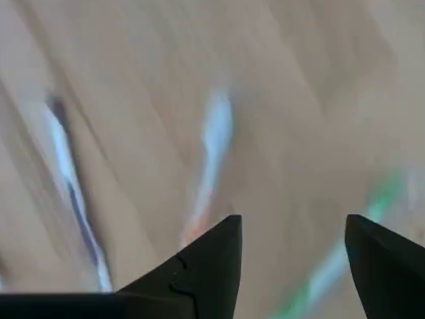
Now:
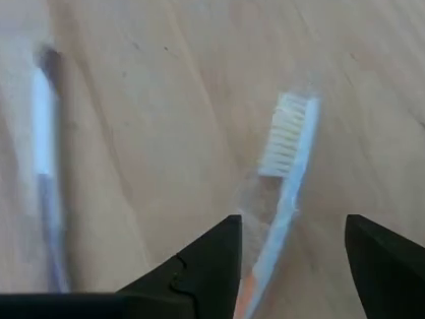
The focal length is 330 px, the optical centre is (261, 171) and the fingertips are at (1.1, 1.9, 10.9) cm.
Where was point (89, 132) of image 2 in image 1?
[92, 153]
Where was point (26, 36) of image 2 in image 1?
[36, 86]
